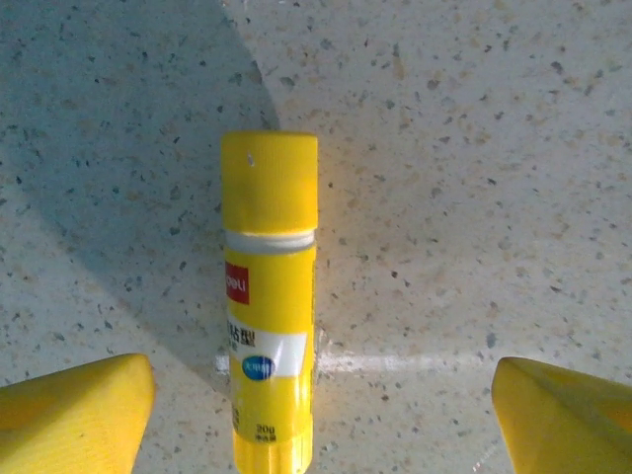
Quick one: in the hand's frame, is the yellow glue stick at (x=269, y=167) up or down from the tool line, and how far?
Up: 0.046 m
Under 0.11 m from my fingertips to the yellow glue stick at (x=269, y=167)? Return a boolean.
True
